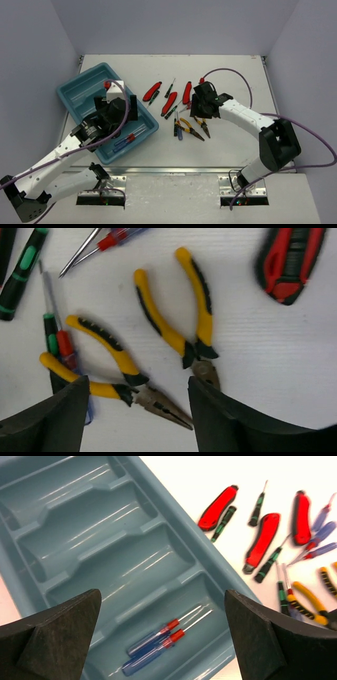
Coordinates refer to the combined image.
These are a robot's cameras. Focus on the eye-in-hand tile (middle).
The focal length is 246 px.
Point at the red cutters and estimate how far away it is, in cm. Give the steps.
Pixel: (290, 245)
Edge pixels: (269, 234), (318, 253)
Apparent size = √((318 − 269)² + (253 − 234)²) = 53 px
Real size ≈ 3.5 cm
Distance from the camera = focal length × real size ÷ apparent size = 246 × 3.5 ÷ 53 = 16.2 cm
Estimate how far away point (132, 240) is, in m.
0.203
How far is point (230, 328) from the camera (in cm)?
21.2
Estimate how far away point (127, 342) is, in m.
0.235
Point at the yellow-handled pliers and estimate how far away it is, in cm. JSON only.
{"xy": [116, 358], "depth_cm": 22.9}
